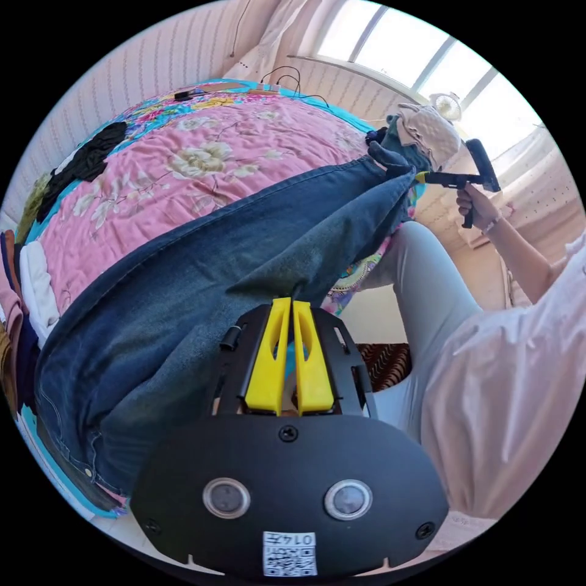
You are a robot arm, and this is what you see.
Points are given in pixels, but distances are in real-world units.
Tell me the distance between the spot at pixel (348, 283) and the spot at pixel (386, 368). 8.6 inches.
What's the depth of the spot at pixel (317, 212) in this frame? 11.8 inches.
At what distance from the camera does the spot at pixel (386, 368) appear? 13.6 inches.
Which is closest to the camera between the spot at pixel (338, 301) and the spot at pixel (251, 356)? The spot at pixel (251, 356).
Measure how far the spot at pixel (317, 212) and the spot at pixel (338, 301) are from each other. 7.0 inches.
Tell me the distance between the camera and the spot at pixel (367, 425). 1.9 inches.
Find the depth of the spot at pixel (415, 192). 19.0 inches.
